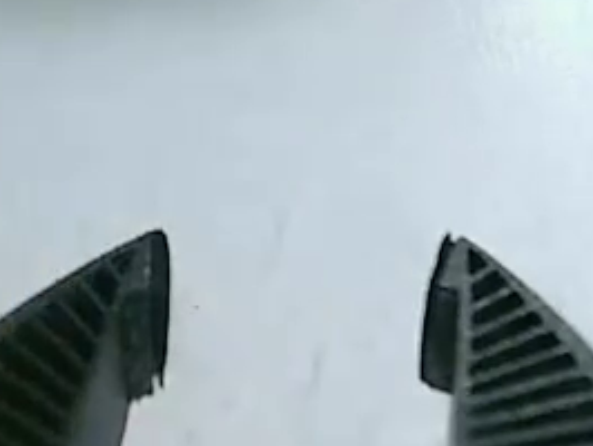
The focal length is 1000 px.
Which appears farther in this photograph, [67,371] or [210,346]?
[210,346]

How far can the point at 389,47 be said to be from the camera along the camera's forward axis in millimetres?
383

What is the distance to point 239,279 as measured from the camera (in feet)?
0.961

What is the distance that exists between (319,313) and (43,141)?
11.8 cm

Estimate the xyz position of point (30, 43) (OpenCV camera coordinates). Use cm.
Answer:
(-10.3, -6.9, 37.8)

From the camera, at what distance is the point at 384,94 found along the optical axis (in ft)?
1.184

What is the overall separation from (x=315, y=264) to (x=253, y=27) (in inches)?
5.11

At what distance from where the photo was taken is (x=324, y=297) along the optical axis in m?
0.289

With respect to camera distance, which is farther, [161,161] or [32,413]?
[161,161]

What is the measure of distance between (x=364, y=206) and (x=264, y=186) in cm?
3.3

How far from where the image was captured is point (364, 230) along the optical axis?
0.310 metres

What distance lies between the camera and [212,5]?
40.1 cm

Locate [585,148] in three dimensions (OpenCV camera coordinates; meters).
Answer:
(0.097, -0.025, 0.343)

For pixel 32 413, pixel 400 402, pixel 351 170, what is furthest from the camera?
pixel 351 170

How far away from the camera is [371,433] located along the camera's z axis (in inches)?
10.14

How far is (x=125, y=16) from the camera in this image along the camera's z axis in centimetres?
39.4

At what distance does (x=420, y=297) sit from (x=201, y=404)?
0.233ft

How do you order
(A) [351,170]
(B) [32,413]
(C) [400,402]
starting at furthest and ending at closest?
(A) [351,170] > (C) [400,402] > (B) [32,413]

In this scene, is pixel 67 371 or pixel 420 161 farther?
pixel 420 161

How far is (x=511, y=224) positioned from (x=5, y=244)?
15.4 centimetres

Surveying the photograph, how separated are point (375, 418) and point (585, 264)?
0.086m

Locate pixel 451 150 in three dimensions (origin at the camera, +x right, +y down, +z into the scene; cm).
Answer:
(5.2, -2.4, 34.0)

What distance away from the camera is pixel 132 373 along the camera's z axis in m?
0.125
